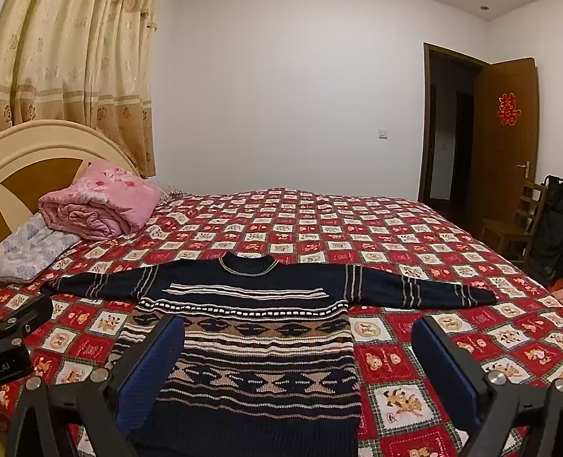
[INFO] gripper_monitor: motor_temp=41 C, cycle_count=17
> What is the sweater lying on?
A bed with a red patterned cover.
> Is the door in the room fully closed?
No, it's open.
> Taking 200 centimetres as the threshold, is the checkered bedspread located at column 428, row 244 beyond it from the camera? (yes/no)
No
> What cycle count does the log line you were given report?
The log line reports a cycle count of 17.
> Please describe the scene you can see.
I see a bedroom with a dark patterned sweater spread out on a bed with its sleeves stretched to the sides. Pink bedding and a pillow are piled near the curved headboard on the left, beside a yellowish patterned curtain. Across the room there is a plain white wall and an open brown door with a red decoration, and two grippers are visible in the foreground.
